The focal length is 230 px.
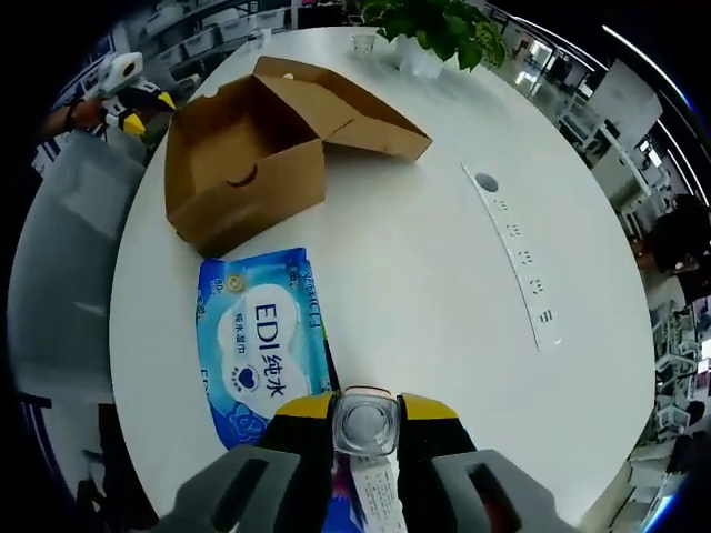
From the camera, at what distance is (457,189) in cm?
29.0

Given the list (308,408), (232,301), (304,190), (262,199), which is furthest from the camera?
(304,190)

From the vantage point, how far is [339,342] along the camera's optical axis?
21.1 cm

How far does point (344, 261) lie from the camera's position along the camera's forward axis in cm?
23.7

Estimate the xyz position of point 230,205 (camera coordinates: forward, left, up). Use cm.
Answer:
(17.8, 12.2, 7.1)

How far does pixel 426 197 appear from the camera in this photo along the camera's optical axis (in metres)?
0.277

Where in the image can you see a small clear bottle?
[364, 428]

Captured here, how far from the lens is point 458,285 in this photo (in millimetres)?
241

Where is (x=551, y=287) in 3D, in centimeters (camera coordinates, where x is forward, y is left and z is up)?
(25.8, -26.3, -0.3)

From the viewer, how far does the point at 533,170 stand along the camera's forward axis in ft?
1.137

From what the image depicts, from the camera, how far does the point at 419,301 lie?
0.231 meters

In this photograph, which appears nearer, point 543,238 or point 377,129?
point 377,129

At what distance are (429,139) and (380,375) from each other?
0.281 metres

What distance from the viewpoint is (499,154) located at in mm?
341

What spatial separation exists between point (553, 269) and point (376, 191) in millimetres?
283

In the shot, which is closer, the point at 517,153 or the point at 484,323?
the point at 484,323

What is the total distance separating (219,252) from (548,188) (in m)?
0.558

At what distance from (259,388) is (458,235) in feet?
0.857
